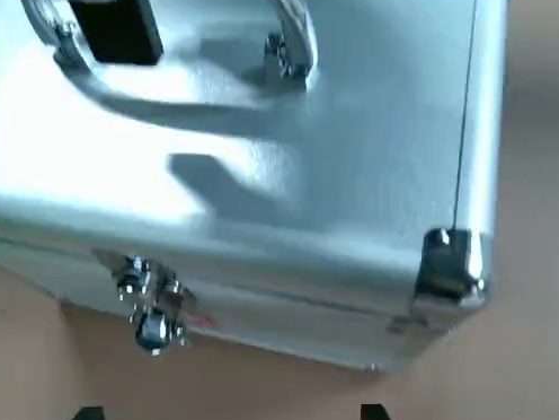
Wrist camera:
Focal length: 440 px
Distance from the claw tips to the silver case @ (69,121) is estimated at 12.8 cm.
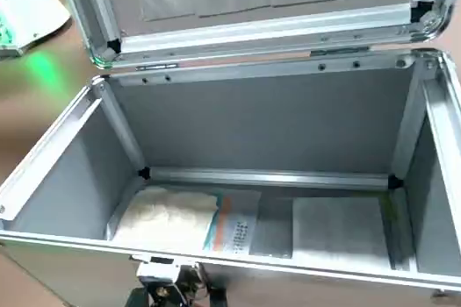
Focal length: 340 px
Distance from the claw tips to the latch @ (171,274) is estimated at 2.5 cm.
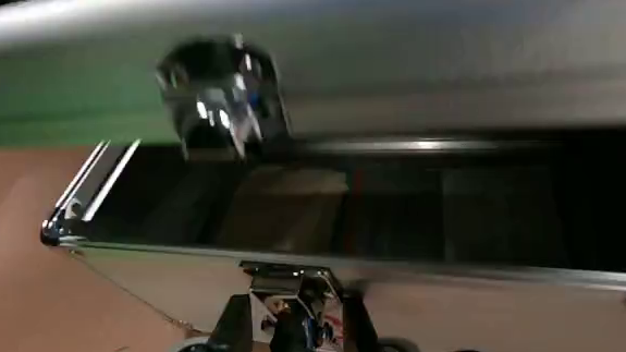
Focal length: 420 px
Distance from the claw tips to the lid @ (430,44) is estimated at 10.6 cm.
